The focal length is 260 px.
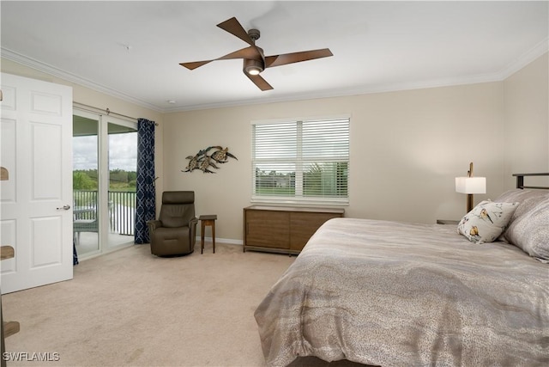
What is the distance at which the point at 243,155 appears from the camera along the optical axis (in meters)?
4.93

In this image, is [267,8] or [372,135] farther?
[372,135]

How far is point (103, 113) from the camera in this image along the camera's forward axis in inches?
165

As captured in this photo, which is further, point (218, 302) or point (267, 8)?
point (218, 302)

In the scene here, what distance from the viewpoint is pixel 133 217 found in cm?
491

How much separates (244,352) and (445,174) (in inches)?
143

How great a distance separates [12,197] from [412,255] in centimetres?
390

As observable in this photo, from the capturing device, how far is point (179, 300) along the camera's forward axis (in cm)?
267

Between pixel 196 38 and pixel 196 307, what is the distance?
8.84 feet

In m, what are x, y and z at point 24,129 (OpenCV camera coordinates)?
(-2.78, -0.60, 2.89)

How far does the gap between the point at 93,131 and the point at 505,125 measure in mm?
6112

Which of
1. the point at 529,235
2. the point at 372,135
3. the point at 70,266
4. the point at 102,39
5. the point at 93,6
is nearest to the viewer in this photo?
the point at 529,235

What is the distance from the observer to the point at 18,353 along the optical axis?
73.3 inches

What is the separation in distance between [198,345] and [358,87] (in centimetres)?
397

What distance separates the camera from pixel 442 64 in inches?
129

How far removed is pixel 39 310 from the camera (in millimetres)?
2447

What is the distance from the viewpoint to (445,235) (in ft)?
7.38

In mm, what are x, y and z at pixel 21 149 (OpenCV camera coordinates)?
(-2792, -378, 2859)

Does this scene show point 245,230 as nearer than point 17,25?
No

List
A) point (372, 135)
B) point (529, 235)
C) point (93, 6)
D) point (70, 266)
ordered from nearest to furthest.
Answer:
1. point (529, 235)
2. point (93, 6)
3. point (70, 266)
4. point (372, 135)

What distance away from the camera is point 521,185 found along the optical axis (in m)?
2.81

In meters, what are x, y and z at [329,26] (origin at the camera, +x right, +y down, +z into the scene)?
(0.52, -1.48, 2.45)

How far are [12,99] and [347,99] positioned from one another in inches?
171
